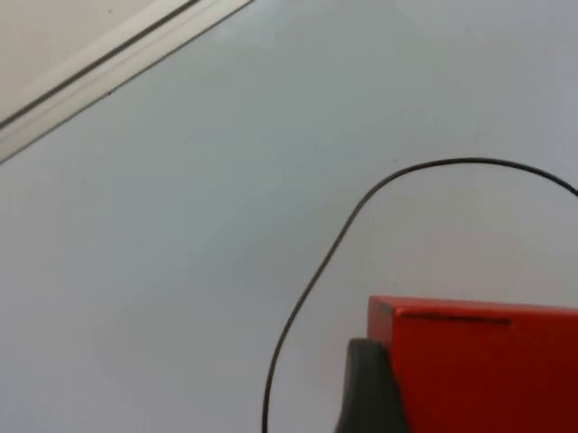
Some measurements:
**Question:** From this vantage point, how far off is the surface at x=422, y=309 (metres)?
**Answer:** 0.104 metres.

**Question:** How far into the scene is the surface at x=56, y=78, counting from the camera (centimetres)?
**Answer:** 18.2 centimetres.

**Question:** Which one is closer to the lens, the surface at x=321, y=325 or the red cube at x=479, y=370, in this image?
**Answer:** The red cube at x=479, y=370.

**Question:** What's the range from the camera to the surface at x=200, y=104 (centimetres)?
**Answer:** 17.6 centimetres.

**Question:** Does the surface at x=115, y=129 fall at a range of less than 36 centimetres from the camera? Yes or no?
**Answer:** Yes.

